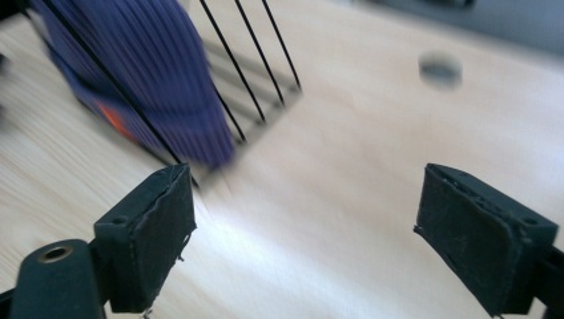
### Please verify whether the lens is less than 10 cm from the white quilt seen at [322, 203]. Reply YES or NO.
not visible

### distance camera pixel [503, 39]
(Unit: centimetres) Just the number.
131.7

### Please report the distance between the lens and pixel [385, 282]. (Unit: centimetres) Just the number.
21.5

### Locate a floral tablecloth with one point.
floral tablecloth not found

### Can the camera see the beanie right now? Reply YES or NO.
YES

